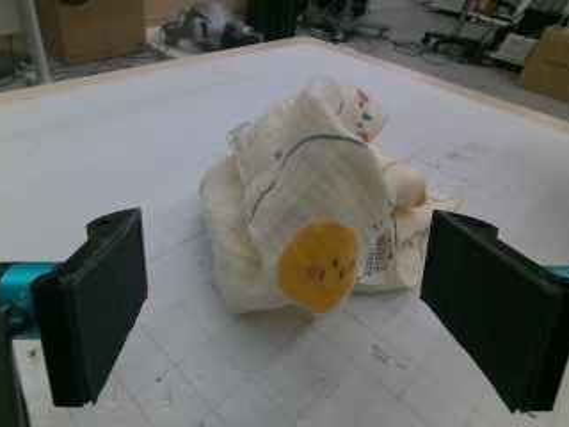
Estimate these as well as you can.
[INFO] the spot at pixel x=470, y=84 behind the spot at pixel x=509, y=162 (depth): 236 centimetres
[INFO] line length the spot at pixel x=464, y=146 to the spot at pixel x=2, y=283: 37 centimetres
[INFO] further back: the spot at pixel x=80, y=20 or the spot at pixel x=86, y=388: The spot at pixel x=80, y=20
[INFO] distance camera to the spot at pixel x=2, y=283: 7 centimetres
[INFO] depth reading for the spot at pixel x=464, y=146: 36 centimetres
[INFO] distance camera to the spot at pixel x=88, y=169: 25 centimetres
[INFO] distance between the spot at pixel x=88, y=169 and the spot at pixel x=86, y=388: 22 centimetres
